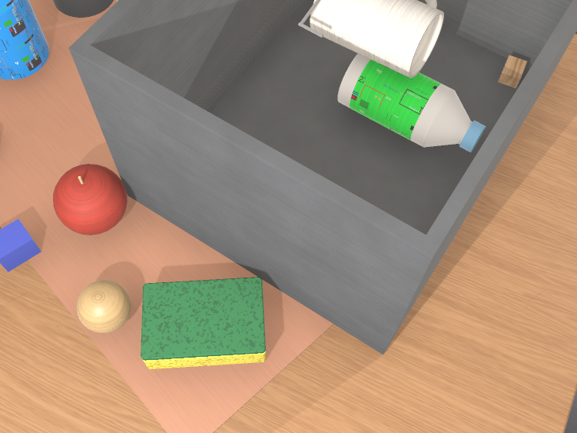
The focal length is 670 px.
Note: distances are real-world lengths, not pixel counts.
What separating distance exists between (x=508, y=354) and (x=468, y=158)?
0.209 m

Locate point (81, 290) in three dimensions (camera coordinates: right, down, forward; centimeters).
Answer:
(-19.7, 7.0, 63.9)

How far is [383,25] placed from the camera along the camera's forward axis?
63.3 centimetres

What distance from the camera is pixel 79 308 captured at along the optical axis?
590 mm

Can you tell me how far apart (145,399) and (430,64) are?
0.476 metres

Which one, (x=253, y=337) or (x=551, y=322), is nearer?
(x=253, y=337)

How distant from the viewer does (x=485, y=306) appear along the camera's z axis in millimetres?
640

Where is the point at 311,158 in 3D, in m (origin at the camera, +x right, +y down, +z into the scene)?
(0.024, -0.061, 0.708)

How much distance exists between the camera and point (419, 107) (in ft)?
2.191

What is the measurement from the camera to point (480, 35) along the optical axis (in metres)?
0.783

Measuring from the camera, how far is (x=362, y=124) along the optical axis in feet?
2.393

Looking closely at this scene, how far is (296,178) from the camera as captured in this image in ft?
1.461

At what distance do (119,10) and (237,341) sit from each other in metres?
0.286

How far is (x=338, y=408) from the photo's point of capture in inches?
23.37

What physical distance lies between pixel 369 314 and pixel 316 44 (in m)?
0.358

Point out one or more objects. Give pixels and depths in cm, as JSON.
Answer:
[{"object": "block", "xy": [12, 245], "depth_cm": 62.8}, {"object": "sponge", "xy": [203, 323], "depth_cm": 58.9}, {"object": "ball", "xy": [104, 306], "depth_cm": 58.4}]

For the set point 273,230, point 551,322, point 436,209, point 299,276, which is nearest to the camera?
point 273,230
